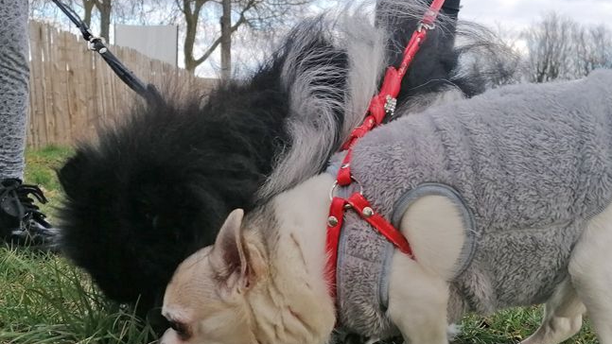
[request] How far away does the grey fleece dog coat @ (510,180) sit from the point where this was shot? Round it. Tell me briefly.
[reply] The range from the camera to the grey fleece dog coat @ (510,180) is 29 inches.
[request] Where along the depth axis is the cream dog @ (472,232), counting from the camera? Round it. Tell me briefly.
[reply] The cream dog @ (472,232) has a depth from the camera of 29 inches.
